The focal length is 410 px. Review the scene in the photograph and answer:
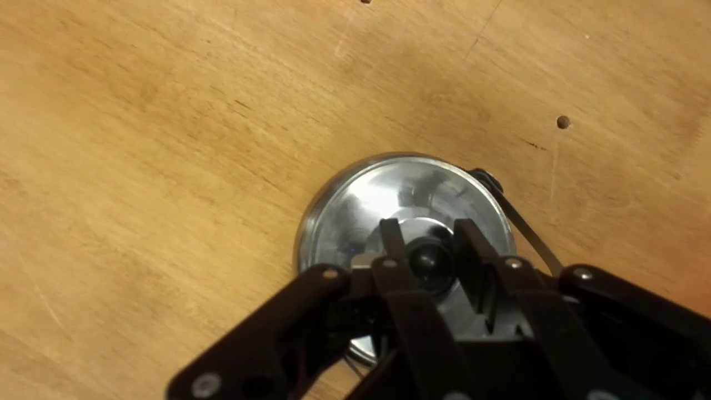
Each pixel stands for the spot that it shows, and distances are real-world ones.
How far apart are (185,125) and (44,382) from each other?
174 mm

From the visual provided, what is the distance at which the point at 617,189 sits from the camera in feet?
0.908

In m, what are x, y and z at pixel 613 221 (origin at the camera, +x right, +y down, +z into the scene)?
(0.172, 0.013, 0.274)

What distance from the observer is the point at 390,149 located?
0.882ft

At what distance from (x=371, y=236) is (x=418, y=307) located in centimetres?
8.4

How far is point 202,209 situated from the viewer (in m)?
0.257

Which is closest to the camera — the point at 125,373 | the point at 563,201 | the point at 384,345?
the point at 384,345

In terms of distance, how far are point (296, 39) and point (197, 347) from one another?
206 millimetres

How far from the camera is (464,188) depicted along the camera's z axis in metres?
0.187

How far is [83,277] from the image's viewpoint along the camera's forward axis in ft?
0.815

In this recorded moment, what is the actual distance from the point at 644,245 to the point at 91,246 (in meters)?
0.357

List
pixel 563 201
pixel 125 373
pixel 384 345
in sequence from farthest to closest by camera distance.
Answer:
1. pixel 563 201
2. pixel 125 373
3. pixel 384 345

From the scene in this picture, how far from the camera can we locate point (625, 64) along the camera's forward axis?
0.286 m

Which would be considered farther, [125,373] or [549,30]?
[549,30]

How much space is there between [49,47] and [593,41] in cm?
36.3

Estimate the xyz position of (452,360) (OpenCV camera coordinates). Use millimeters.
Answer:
(18, 30, 78)

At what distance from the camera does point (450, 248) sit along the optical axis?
0.559 feet

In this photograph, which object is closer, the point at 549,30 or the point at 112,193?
the point at 112,193

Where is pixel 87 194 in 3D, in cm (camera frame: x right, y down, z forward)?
(-16.8, -0.5, 25.3)

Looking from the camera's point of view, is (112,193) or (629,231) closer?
(112,193)

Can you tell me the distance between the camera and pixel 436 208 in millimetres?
185

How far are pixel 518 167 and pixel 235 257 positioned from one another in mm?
194

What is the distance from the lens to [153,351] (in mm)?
247
